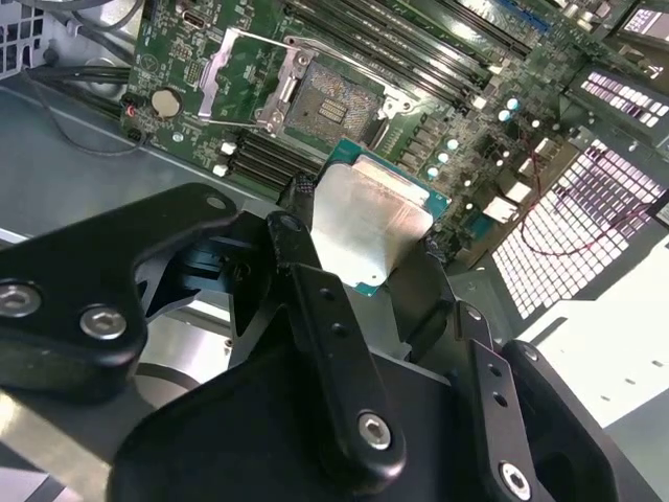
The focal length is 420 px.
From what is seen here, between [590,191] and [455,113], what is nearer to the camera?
[590,191]

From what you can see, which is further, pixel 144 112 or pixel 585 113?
pixel 144 112

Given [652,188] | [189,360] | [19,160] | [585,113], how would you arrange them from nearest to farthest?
[652,188]
[19,160]
[585,113]
[189,360]

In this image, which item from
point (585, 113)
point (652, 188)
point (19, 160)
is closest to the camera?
point (652, 188)

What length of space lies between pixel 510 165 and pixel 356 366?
0.301 m

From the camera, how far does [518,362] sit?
0.107m

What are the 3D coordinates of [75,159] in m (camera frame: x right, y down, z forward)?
(-0.173, -0.060, 0.277)

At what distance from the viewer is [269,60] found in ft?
0.950

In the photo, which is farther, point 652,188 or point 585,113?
point 585,113

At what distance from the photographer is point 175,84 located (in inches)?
11.84

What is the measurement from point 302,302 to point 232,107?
0.265 meters

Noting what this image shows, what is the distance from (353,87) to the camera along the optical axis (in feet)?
0.969

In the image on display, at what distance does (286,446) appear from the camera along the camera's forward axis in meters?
0.062

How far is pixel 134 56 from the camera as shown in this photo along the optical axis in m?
0.291

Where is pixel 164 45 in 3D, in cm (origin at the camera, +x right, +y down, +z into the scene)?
(-11.7, -14.1, 28.5)

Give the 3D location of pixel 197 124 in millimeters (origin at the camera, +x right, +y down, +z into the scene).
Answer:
(-104, -95, 318)

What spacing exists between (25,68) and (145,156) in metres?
0.095

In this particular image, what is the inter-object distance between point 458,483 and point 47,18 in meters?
0.367

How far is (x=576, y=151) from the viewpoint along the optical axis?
0.289 metres

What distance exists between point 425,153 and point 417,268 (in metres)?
0.203

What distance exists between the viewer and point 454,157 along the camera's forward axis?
328 mm

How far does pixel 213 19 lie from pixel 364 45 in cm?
10.3

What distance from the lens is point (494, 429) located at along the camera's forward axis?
7.5 cm
